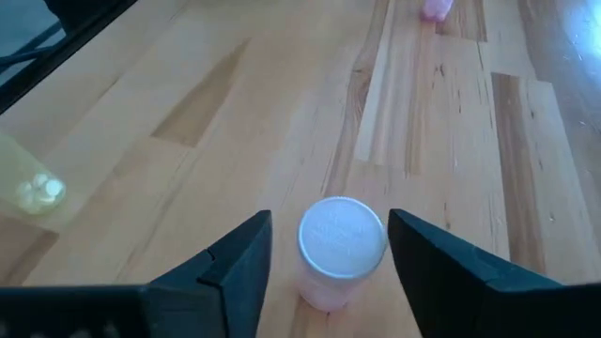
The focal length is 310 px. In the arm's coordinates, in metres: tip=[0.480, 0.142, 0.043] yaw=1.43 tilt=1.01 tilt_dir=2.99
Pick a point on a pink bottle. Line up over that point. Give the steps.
Pink bottle: at (342, 249)
Going straight down, the gripper lands at: (337, 221)
Offset right in the image: about -0.001 m
Offset up in the image: about -0.015 m
Image right, in the arm's axes = (cos(yaw), sin(yaw)) = (cos(1.43), sin(1.43)) = (0.140, 0.990)
Image up, in the arm's axes = (-sin(yaw), cos(yaw)) = (-0.990, 0.140)
Move = offset right * image right + offset up * image up = -0.001 * (0.140, 0.990) + (-0.015) * (-0.990, 0.140) = (0.015, -0.003) m
New position = tip + move = (0.480, 0.142) + (0.015, -0.003) = (0.495, 0.139) m
Length of the move = sqrt(0.015^2 + (-0.003)^2) = 0.015 m
Lined up already (within 0.02 m)? 0.015 < 0.02, so yes
